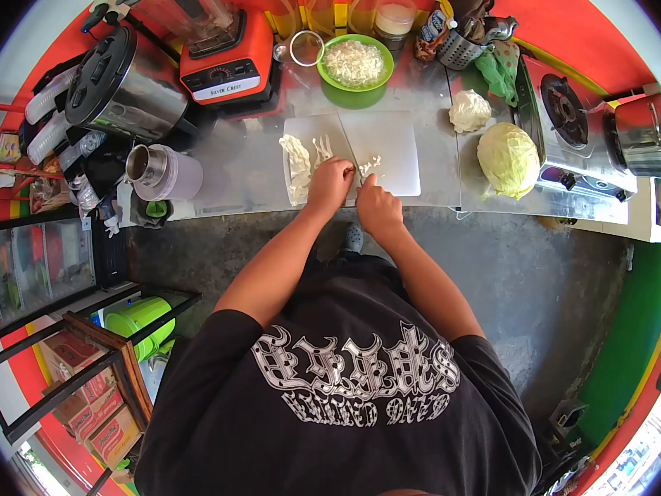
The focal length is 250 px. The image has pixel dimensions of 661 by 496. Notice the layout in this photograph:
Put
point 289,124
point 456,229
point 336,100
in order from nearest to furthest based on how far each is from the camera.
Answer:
1. point 289,124
2. point 336,100
3. point 456,229

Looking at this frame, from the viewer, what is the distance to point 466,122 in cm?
47.5

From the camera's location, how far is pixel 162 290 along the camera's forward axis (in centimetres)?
144.3

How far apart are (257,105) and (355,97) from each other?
252 mm

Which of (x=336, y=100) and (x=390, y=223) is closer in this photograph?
(x=390, y=223)

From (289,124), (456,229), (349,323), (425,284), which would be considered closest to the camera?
(349,323)

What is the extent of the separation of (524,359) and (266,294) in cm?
204.7

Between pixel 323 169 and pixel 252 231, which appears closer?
pixel 323 169

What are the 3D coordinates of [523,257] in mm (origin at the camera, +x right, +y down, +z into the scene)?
(1260, 60, 1305)

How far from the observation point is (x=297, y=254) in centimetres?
40.1

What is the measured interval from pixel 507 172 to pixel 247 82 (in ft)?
1.956

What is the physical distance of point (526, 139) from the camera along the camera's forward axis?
410mm

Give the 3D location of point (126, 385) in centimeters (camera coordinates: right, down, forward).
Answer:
(-89.1, 58.9, 70.6)

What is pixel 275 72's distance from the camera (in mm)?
554

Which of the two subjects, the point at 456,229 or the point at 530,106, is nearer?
the point at 530,106

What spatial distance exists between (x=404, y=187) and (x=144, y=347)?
149.3 cm

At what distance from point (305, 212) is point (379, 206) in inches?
5.47

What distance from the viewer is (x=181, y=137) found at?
566mm

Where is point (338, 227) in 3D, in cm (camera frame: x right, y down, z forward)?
(4.1, -10.7, 134.9)

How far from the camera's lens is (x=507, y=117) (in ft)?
1.778

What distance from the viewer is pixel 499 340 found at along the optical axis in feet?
4.568

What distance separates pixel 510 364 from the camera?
1.416 m

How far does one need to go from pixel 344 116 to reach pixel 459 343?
0.513m
